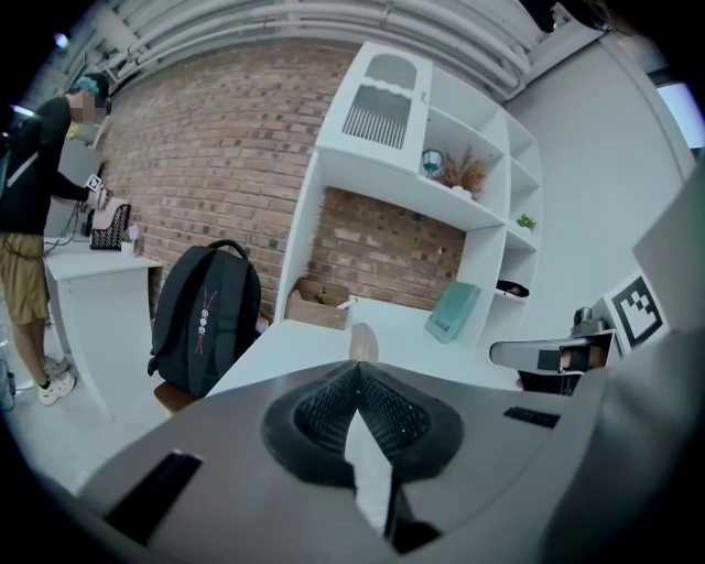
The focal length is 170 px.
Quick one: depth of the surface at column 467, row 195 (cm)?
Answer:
~52.3 centimetres
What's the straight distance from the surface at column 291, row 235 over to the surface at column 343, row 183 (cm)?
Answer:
~32.6 centimetres
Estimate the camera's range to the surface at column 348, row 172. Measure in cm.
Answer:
~49.3 centimetres
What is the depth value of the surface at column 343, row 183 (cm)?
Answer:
~58.4 centimetres
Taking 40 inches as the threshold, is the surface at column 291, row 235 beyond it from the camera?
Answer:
no
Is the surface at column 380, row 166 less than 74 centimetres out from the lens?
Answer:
yes
